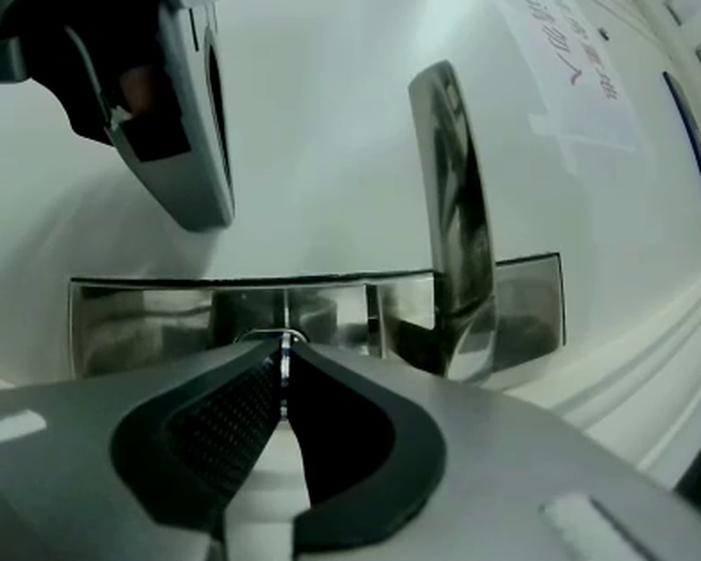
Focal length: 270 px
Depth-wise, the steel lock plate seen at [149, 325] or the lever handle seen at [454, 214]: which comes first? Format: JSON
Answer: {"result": "lever handle"}
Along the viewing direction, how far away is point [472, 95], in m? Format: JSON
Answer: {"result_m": 0.174}
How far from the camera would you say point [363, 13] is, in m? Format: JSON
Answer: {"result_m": 0.154}
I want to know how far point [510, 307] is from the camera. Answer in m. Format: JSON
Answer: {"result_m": 0.173}
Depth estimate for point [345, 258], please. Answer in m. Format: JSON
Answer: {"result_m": 0.154}
